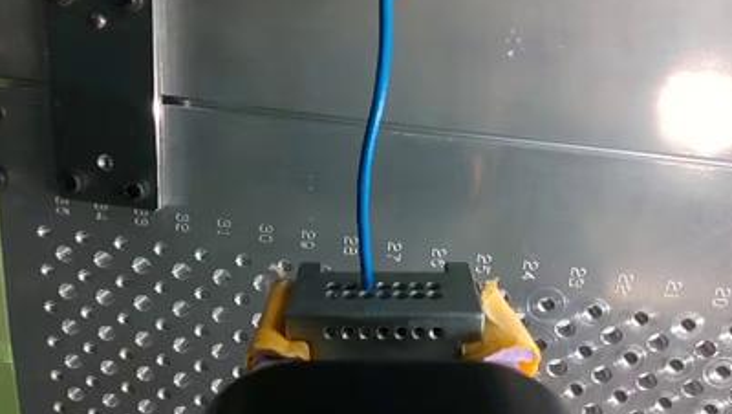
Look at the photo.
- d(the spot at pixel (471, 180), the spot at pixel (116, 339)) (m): 0.20
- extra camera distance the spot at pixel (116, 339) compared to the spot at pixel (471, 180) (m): 0.05
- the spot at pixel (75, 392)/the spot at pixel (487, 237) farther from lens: spot at pixel (75, 392)
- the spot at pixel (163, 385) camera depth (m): 0.28
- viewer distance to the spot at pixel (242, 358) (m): 0.27
